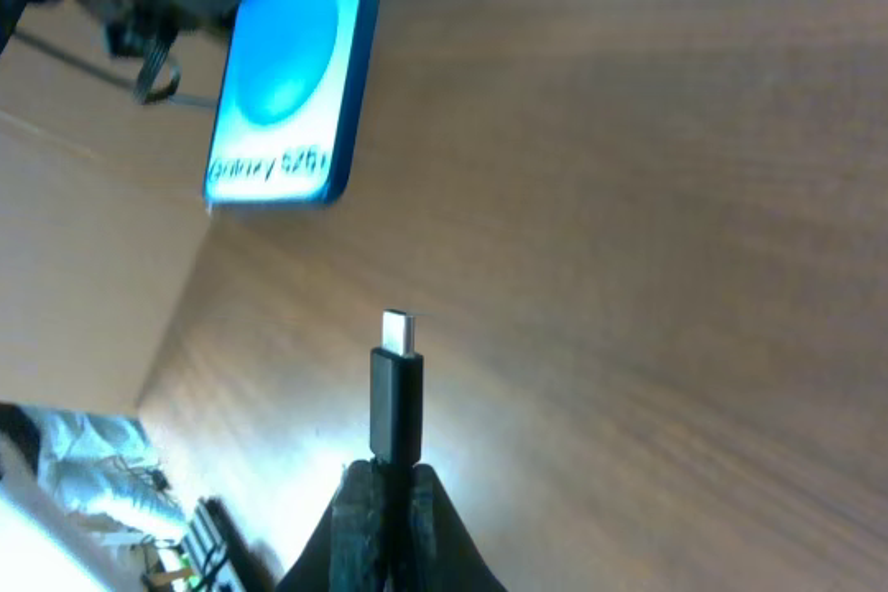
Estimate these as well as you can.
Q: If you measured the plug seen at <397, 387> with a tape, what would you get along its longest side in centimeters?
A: About 2.6 centimetres, I think.
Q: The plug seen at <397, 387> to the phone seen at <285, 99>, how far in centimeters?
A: About 13.6 centimetres, straight-line.
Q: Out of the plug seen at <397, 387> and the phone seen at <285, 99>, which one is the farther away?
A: The farther one is the phone.
